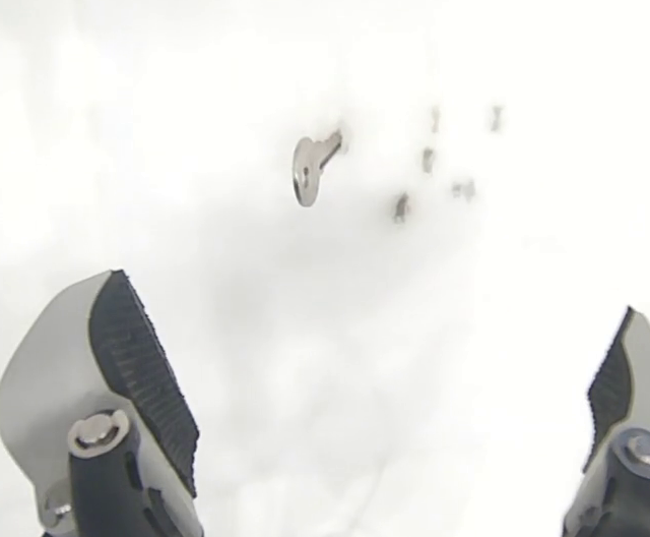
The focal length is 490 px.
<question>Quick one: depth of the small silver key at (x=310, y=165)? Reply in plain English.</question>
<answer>Roughly 0.163m.</answer>
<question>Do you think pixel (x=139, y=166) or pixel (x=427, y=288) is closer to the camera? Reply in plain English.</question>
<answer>Pixel (x=139, y=166) is closest.</answer>
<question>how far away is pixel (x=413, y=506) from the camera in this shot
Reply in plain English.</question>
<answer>0.230m, roughly.</answer>
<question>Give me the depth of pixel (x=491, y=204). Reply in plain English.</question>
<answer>Around 0.180m.</answer>
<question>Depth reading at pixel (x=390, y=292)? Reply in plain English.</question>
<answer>Around 0.185m.</answer>
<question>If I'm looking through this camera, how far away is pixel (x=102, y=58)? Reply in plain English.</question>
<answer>Its depth is about 0.143m.</answer>
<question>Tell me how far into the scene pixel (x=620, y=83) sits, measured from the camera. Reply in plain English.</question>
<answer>Approximately 0.172m.</answer>
